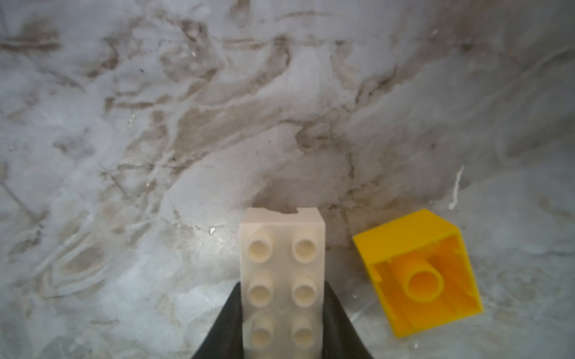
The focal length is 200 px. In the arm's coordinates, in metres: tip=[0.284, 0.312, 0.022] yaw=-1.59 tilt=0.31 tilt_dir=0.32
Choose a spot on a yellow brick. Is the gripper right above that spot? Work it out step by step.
Yellow brick: at (420, 273)
Going straight down, the gripper lands at: (284, 293)
Gap right in the picture ≈ 0.052 m
Gap up in the picture ≈ 0.022 m
Picture right, in the arm's axes = (cos(yaw), sin(yaw)) = (cos(-1.59), sin(-1.59)) = (-0.019, -1.000)
Picture up, in the arm's axes = (-sin(yaw), cos(yaw)) = (1.000, -0.019)
Move = gap right * picture right + gap up * picture up = 0.052 * (-0.019, -1.000) + 0.022 * (1.000, -0.019) = (0.021, -0.052) m
Goal = tip + move = (0.284, 0.312) + (0.021, -0.052) = (0.305, 0.260) m
Distance to move = sqrt(0.021^2 + (-0.052)^2) = 0.056 m
Lined up (within 0.02 m)? 0.056 >= 0.02, so no
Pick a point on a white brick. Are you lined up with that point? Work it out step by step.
White brick: at (281, 279)
Going straight down, the gripper lands at: (284, 293)
Gap right in the picture ≈ 0.001 m
Gap up in the picture ≈ 0.019 m
Picture right, in the arm's axes = (cos(yaw), sin(yaw)) = (cos(-1.59), sin(-1.59)) = (-0.019, -1.000)
Picture up, in the arm's axes = (-sin(yaw), cos(yaw)) = (1.000, -0.019)
Move = gap right * picture right + gap up * picture up = 0.001 * (-0.019, -1.000) + 0.019 * (1.000, -0.019) = (0.019, -0.001) m
Goal = tip + move = (0.284, 0.312) + (0.019, -0.001) = (0.303, 0.311) m
Distance to move = sqrt(0.019^2 + (-0.001)^2) = 0.019 m
Lined up (within 0.02 m)? 0.019 < 0.02, so yes
